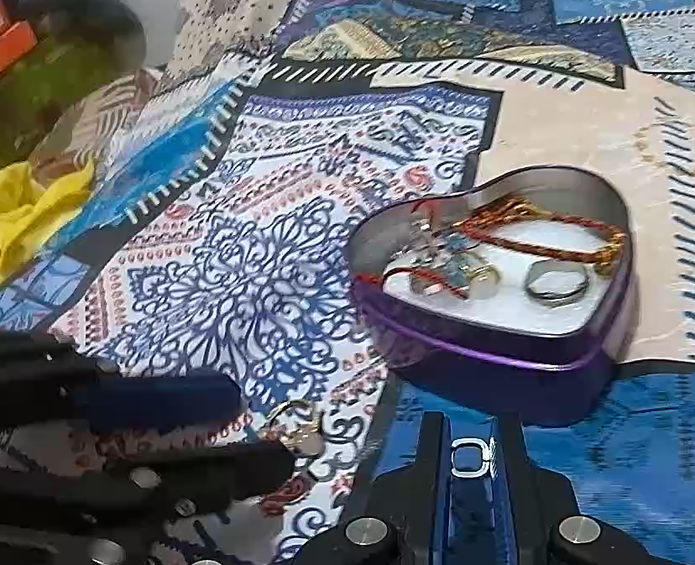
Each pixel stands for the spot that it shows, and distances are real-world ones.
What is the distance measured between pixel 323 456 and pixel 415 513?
0.266 feet

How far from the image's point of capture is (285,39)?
50.8 centimetres

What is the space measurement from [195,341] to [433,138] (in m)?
0.17

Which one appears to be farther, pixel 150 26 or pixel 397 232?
pixel 150 26

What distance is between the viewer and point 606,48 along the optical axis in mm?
490

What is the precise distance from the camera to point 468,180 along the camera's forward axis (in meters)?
0.24

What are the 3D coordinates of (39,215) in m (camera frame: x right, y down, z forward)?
(-0.369, -0.080, 0.530)

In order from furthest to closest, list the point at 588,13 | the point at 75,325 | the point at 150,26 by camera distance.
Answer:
the point at 150,26 > the point at 588,13 > the point at 75,325

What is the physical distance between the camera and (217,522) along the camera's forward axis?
14.7 centimetres

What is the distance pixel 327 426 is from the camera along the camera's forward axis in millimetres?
166

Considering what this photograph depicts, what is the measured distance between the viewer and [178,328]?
8.13 inches

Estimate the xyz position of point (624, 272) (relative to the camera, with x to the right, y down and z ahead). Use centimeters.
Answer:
(7.8, -0.3, 13.4)

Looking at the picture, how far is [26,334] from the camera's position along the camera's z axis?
164mm

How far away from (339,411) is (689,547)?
0.376 feet

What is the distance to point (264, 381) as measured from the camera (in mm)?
188

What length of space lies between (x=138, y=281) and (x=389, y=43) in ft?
0.75

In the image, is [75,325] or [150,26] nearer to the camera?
[75,325]

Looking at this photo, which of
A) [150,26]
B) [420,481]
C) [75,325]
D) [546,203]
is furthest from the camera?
[150,26]

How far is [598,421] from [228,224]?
20.2 cm

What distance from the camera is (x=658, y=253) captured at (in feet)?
0.57

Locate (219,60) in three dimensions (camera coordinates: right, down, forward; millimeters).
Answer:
(-162, -260, 567)

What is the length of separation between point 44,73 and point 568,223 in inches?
66.36
